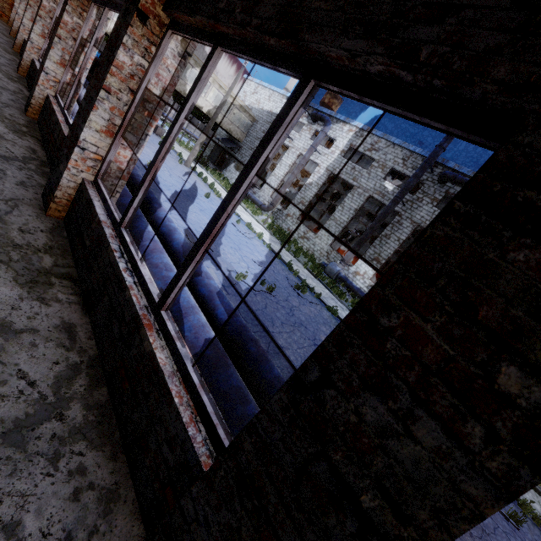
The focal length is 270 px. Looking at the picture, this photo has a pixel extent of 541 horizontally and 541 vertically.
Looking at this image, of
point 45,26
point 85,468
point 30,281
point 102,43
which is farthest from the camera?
point 102,43

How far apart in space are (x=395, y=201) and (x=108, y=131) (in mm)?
19317

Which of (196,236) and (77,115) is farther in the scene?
(196,236)

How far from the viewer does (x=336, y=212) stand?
75.7 ft

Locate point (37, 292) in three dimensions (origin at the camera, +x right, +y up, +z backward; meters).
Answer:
(-2.25, -0.22, -2.62)

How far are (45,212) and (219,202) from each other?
605 inches

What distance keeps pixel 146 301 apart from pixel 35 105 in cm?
695

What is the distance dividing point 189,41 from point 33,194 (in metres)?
3.01

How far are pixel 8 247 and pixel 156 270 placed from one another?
1731 mm

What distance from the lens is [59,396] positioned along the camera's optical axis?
2.02m

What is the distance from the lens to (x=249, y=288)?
30.7 ft

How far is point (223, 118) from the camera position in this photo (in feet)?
95.5

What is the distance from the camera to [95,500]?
168 cm

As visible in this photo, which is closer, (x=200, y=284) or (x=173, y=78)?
(x=173, y=78)

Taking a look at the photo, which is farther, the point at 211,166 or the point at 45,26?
the point at 211,166

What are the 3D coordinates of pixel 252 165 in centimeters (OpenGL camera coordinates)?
(-13, 73, -189)

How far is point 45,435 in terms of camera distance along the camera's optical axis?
1.78 metres

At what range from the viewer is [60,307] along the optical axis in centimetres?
265

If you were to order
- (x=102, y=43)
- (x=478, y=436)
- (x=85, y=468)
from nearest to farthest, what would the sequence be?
(x=478, y=436) → (x=85, y=468) → (x=102, y=43)

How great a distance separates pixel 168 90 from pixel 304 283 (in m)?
11.6

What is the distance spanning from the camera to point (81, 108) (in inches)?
139

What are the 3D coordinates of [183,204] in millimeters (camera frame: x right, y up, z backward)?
(-4081, 3056, -12617)

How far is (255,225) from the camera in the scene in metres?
20.1
